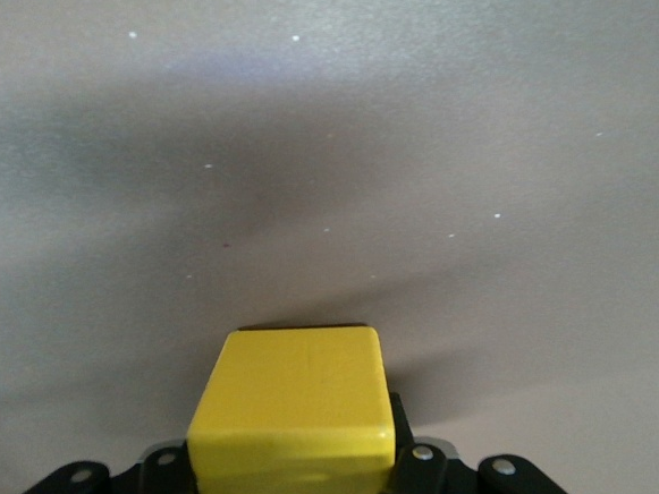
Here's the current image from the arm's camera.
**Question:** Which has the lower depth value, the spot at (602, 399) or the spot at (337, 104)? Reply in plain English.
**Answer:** The spot at (337, 104), it seems.

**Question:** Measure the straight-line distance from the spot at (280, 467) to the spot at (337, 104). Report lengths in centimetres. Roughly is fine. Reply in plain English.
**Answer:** ~10 centimeters

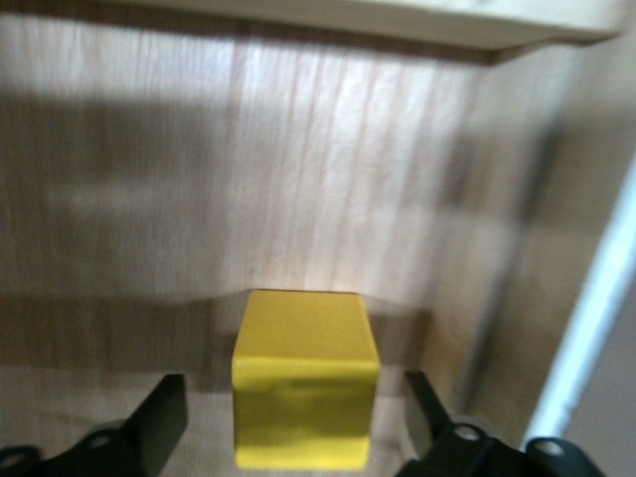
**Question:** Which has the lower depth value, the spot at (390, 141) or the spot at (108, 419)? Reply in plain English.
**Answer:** The spot at (390, 141), it seems.

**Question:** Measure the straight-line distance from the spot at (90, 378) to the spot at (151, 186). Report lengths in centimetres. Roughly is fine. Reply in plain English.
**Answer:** ~10 centimeters

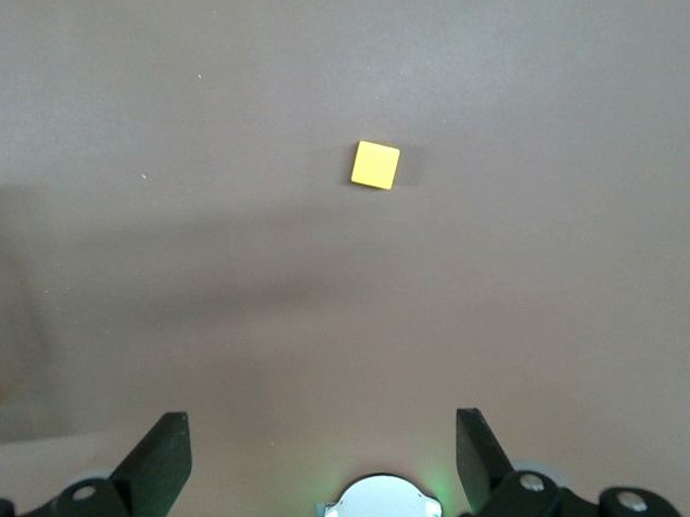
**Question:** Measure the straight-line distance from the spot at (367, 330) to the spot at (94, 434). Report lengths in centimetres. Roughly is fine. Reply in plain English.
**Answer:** ~47 centimeters

